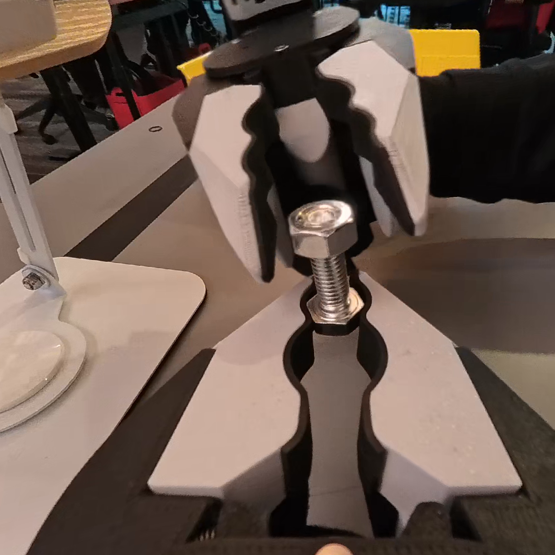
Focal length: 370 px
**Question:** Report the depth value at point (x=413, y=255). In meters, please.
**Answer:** 0.295 meters

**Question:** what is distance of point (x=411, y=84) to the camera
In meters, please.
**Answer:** 0.117 meters

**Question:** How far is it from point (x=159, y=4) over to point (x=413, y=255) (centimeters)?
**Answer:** 272.4 centimeters

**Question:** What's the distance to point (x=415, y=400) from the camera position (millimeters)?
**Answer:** 73 millimeters

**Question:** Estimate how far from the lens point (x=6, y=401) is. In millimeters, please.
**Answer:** 229 millimeters

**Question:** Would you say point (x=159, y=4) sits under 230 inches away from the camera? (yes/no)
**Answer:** yes

